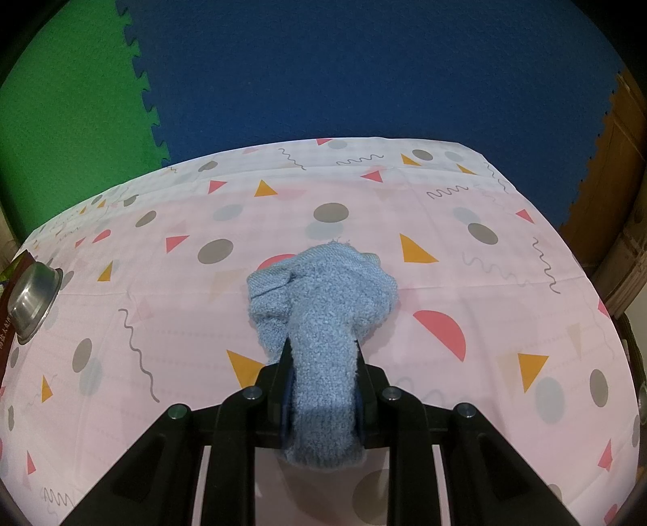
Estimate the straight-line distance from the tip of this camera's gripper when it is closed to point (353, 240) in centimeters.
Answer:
9.0

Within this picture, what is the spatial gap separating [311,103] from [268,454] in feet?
1.35

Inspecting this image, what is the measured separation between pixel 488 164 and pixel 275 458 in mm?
451

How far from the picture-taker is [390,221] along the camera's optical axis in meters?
0.20

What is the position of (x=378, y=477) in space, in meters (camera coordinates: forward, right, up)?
(0.084, 0.027, -0.090)

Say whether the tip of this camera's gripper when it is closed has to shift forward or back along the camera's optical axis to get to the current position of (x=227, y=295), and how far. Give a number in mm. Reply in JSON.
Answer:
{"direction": "forward", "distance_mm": 29}

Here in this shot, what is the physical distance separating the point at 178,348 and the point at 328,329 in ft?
0.34

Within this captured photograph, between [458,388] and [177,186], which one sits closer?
[458,388]

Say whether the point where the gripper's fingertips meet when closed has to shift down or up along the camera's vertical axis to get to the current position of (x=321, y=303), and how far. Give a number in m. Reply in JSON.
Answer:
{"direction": "up", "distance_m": 0.027}

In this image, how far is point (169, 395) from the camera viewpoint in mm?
112

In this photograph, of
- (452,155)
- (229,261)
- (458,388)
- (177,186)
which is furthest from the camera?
(452,155)

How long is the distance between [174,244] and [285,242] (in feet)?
0.36

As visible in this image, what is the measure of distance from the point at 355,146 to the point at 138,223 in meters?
0.31

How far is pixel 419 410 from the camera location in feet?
0.21

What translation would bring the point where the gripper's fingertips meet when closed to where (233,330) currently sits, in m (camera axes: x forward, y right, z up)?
(0.011, -0.053, 0.006)

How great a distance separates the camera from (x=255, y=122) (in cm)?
32.7

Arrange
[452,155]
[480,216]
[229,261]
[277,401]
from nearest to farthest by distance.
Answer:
[277,401]
[229,261]
[480,216]
[452,155]

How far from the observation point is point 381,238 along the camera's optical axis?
187 mm

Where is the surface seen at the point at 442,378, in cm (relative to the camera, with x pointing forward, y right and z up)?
(11.2, 6.5, -5.2)

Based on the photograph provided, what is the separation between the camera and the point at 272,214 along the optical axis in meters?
0.22

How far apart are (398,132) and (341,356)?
0.39m

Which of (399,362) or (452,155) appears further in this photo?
(452,155)

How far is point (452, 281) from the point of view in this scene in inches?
6.09

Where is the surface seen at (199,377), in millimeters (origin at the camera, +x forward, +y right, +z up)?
(121, -68, -55)

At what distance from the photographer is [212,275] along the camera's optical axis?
17.2 centimetres

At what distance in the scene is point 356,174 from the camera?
0.862 feet

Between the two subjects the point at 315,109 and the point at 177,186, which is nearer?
the point at 177,186
